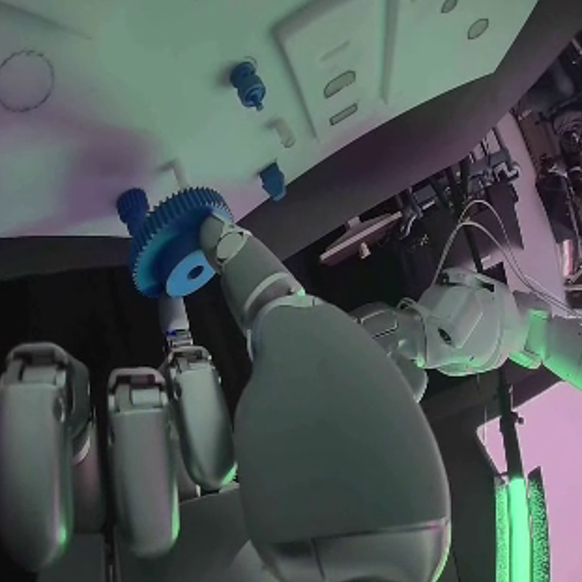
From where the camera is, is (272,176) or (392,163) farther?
(392,163)

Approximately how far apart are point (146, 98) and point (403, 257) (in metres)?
2.690

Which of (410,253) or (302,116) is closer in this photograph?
(302,116)

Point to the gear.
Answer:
[180,242]

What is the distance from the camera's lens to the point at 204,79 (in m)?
0.109

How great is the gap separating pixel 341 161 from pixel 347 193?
0.471 feet

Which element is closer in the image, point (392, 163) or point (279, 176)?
point (279, 176)

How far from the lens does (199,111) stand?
12.5 cm

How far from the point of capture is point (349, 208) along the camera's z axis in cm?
54.7

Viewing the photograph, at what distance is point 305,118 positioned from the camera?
18.6 cm

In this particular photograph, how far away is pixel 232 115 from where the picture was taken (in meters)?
0.143

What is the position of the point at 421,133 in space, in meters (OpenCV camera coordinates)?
(0.188, -0.180, 0.319)

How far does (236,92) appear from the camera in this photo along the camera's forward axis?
0.128 m

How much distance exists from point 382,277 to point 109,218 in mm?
2617

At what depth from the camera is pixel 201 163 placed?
16.8cm

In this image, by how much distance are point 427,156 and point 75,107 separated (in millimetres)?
519

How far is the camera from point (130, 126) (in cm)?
10.3

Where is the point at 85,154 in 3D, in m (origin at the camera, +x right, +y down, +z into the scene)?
(-0.099, -0.062, 0.095)
